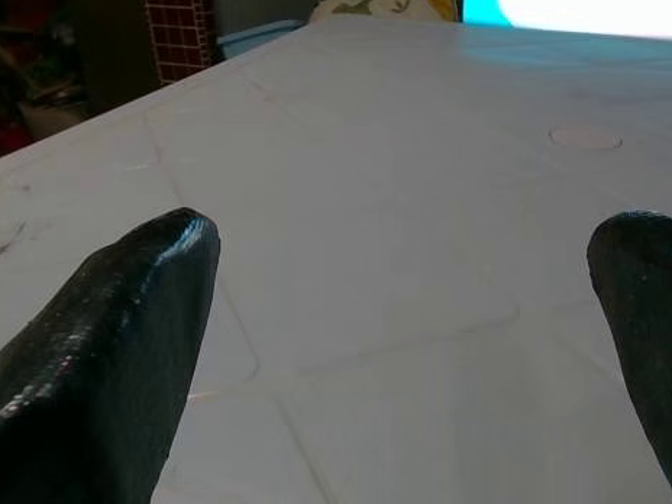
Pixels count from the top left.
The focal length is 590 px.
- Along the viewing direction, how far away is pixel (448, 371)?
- 22.3 centimeters
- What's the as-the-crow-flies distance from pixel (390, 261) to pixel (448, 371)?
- 7.8 centimeters
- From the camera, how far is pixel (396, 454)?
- 19.4 centimeters
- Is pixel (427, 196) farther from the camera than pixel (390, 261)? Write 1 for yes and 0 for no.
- 1
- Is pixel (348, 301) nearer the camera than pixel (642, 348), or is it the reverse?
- pixel (642, 348)
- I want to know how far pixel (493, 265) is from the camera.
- 28.0 centimeters
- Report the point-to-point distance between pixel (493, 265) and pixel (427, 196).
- 8.0 centimeters
